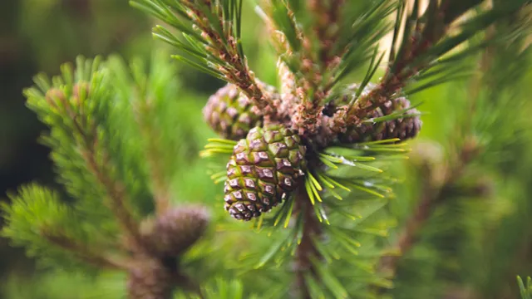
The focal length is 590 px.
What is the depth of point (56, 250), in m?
0.303
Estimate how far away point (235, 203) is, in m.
0.230
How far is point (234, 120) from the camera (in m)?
0.255
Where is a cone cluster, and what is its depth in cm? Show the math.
Position in the image: (284, 147)
Edges: (229, 160), (417, 112)
Apparent span = √((417 − 229)² + (160 − 112)²) = 194 px
True span ≈ 7.7 cm
Depth = focal length × true span / apparent span = 590 × 7.7 / 194 = 23.4 cm
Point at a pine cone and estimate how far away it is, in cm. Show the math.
Position in the image: (263, 171)
Edges: (233, 216), (290, 130)
Apparent span = √((290 − 233)² + (216 − 130)²) = 103 px
True span ≈ 4.0 cm
Depth = focal length × true span / apparent span = 590 × 4.0 / 103 = 22.9 cm
